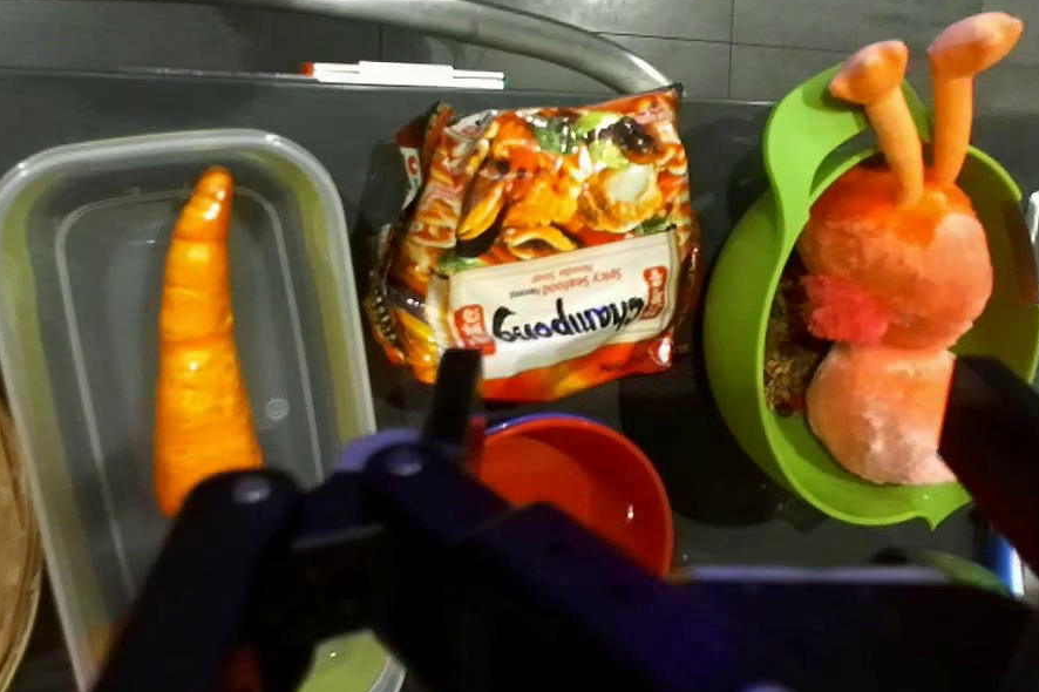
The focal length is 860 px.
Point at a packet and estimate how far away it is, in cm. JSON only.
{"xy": [536, 263], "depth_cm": 36.9}
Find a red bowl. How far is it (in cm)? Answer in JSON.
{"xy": [556, 460], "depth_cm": 40.8}
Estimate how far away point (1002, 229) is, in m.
0.44
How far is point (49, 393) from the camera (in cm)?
32.0
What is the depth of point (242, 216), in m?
0.35
